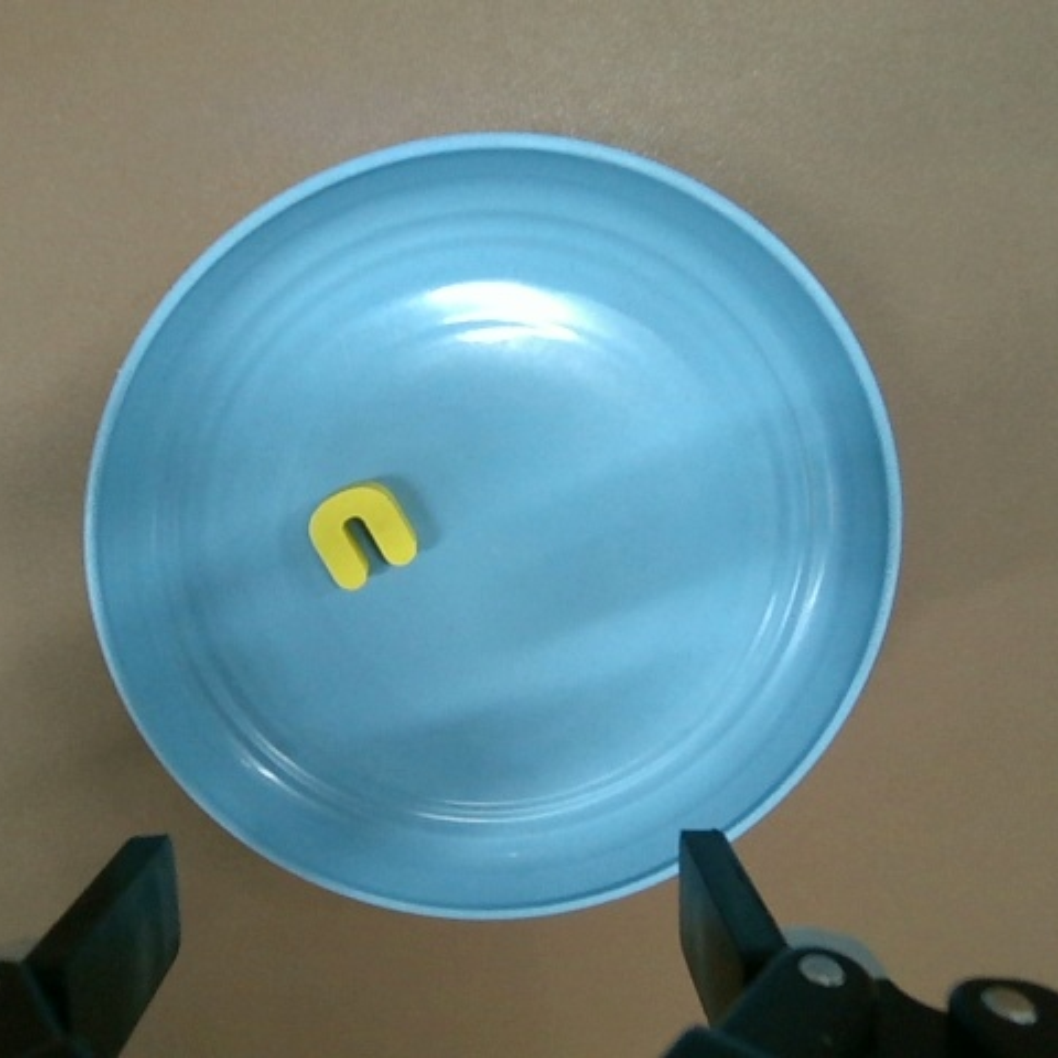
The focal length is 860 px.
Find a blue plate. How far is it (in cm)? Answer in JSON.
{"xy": [609, 402], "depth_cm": 21.8}
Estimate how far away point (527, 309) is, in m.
0.21
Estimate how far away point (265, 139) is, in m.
0.20
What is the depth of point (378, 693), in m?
0.23
